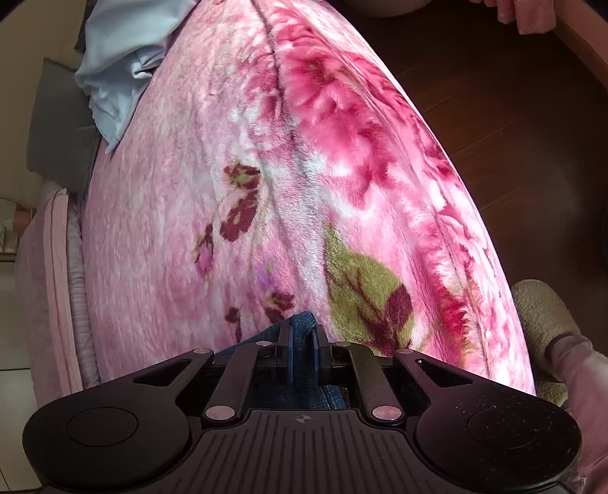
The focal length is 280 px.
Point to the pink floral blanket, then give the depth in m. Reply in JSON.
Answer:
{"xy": [266, 190], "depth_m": 0.201}

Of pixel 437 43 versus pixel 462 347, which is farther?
pixel 437 43

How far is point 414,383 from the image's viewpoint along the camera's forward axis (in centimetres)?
7.1

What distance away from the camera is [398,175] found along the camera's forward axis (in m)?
0.15

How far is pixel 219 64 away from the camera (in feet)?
0.82

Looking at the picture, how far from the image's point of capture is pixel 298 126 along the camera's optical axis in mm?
179

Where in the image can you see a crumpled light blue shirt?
(122,49)

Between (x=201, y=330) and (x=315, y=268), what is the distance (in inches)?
5.98

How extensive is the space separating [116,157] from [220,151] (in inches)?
18.00

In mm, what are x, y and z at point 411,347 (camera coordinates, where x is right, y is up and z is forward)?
(57, -44, 140)

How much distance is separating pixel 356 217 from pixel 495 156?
603mm

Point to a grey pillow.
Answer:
[57,125]

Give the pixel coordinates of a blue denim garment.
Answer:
(304, 318)

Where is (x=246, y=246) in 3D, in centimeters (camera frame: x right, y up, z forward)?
(-4.5, 1.4, 21.4)

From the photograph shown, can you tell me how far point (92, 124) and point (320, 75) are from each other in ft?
2.53

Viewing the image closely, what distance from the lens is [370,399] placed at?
0.06m

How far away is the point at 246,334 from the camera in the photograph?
0.22 meters

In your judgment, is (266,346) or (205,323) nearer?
(266,346)

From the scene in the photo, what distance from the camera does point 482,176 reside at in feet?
1.80

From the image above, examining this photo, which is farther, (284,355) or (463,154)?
(463,154)

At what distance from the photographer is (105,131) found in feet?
1.63
